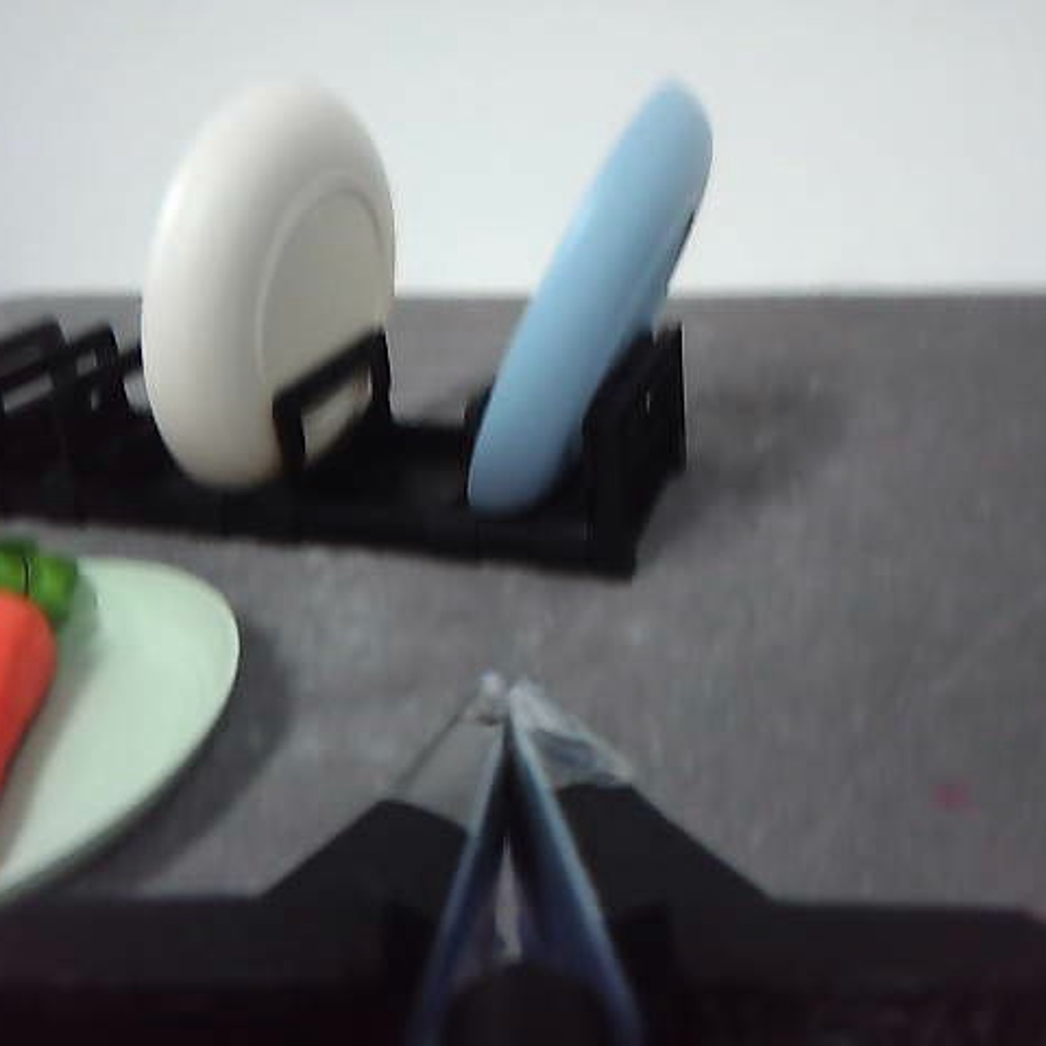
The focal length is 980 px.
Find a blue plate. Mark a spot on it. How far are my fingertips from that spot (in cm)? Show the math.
Where the fingertips would meet: pixel (509, 709), depth ≈ 13.4 cm
Blue plate: pixel (602, 293), depth ≈ 34.2 cm
Ahead = object depth - fingertip depth = 34.2 - 13.4 = 20.8 cm
Right of the fingertips ≈ 3.2 cm
Down from the fingertips ≈ -10.5 cm
Straight-line distance = sqrt(ahead^2 + right^2 + down^2) = sqrt(20.8^2 + 3.2^2 + (-10.5)^2) = 23.5 cm
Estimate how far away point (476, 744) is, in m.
0.110
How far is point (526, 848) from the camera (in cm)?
10.9
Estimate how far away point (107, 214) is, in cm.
91.1
